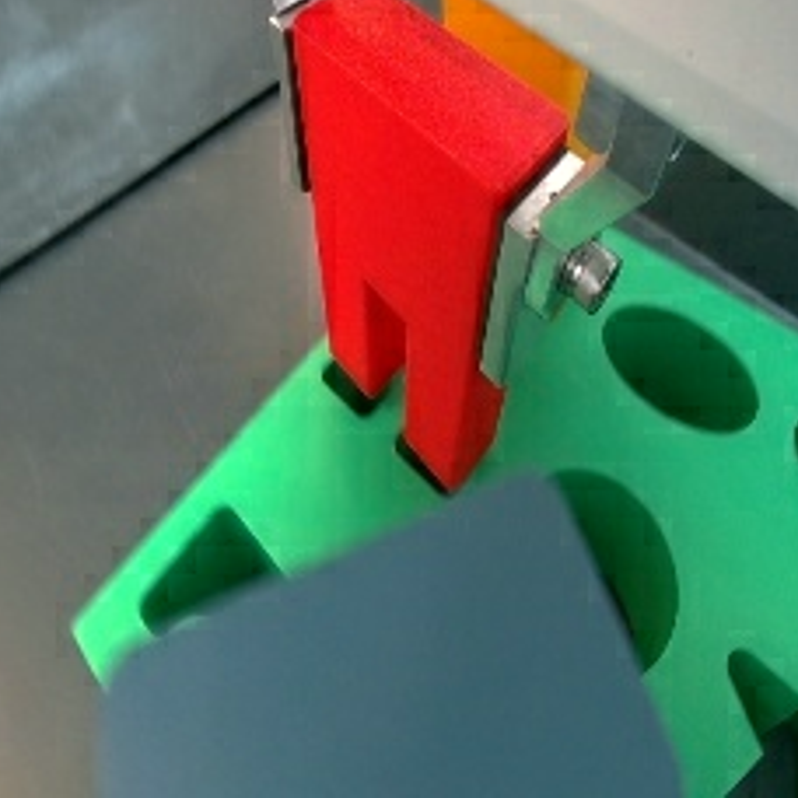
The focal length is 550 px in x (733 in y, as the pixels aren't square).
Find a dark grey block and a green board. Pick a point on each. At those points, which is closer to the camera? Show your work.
Dark grey block: pixel (481, 649), depth ≈ 6.5 cm
Green board: pixel (691, 439), depth ≈ 18.7 cm
Compare the depths: 6.5 < 18.7
Closer: dark grey block
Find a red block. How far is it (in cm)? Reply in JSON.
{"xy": [421, 148], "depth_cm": 11.2}
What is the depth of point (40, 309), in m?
0.328
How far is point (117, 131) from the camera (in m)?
0.371
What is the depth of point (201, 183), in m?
0.370
